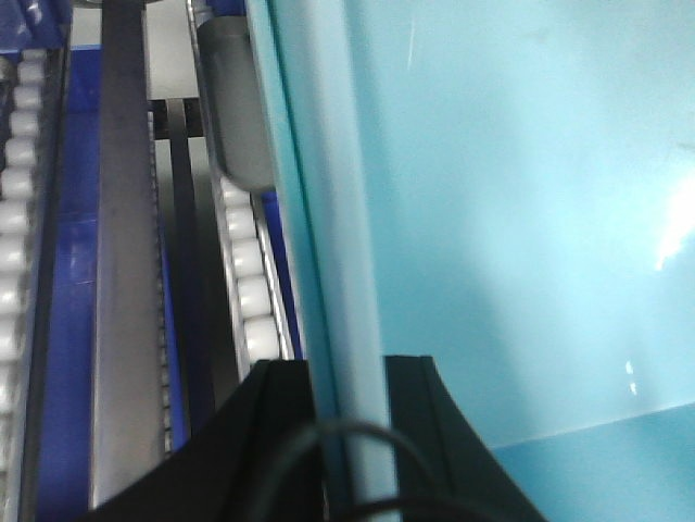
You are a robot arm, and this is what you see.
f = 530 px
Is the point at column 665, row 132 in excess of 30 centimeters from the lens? no
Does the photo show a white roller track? yes
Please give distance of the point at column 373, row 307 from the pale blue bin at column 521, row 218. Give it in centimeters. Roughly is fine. About 14 centimeters apart.
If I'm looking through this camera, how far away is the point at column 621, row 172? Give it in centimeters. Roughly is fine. Approximately 21 centimeters.
